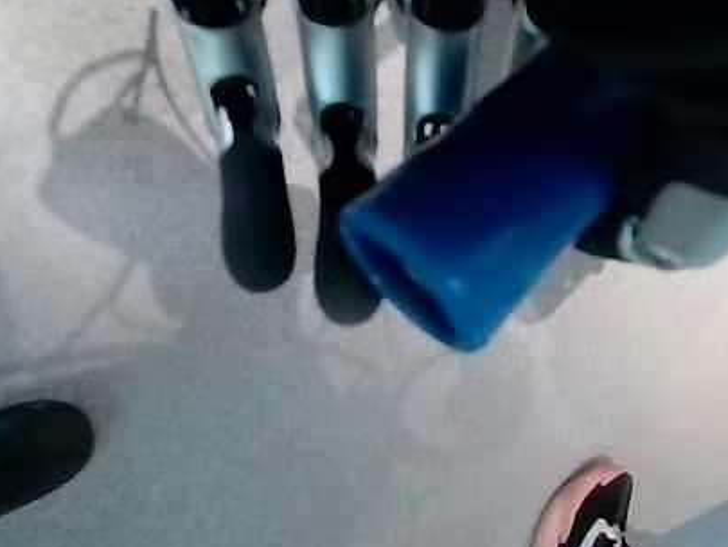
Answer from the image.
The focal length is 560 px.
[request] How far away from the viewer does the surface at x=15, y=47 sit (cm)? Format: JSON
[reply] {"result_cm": 41.4}
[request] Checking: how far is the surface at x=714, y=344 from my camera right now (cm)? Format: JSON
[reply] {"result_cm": 81.4}
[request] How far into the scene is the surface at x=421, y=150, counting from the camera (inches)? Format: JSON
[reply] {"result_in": 3.6}
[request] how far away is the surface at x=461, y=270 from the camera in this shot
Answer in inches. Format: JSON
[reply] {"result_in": 3.1}
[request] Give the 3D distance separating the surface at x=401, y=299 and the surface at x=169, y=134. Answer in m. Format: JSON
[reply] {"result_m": 0.415}
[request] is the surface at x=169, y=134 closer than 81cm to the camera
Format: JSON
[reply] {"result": true}
